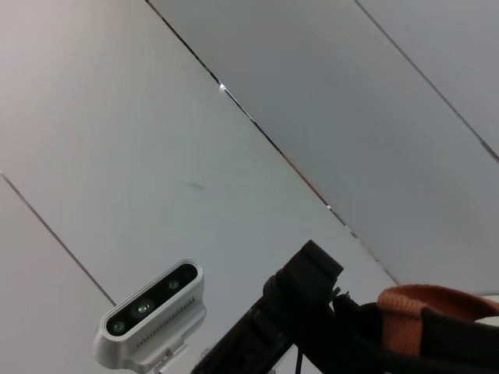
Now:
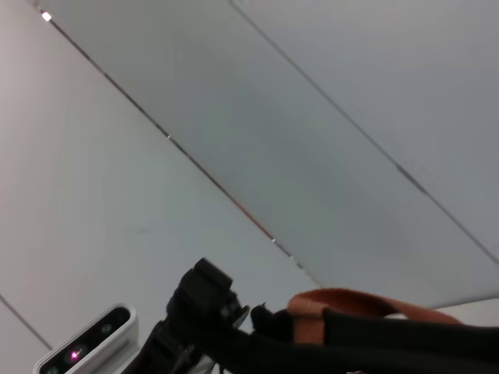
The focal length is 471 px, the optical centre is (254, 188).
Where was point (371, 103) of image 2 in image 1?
[457, 69]
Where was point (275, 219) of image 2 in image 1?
[334, 187]
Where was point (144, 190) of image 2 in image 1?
[203, 148]
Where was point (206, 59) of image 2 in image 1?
[276, 14]
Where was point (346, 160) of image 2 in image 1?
[420, 130]
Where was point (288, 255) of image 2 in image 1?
[343, 224]
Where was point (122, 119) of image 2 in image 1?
[184, 74]
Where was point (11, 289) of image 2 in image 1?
[72, 236]
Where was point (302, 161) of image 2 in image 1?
[370, 129]
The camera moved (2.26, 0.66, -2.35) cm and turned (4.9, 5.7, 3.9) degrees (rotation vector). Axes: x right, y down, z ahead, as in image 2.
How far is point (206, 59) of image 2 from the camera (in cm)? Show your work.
Same point in image 1: (276, 14)
Lens distortion: small
Without the rotation = (276, 14) rotated by (-4.9, -5.7, -3.9) degrees = (219, 59)
Shift in x = 219 − 206 = 13 px
Pixels from centre = 219 − 254 = -35 px
Depth = (focal length × move right − pixels from centre × move ahead) ÷ shift = (471 × 2.26 − (-35) × (-2.35)) ÷ 13 = (1064.46 − 82.25) ÷ 13 = 982.21 ÷ 13 = 75.6 cm
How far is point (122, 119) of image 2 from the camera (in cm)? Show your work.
Same point in image 1: (184, 74)
Lens distortion: small
Without the rotation = (184, 74) rotated by (-4.9, -5.7, -3.9) degrees = (130, 121)
Shift in x = 130 − 122 = 8 px, too small to triangulate
Depth by eye ≈ 93.3 cm
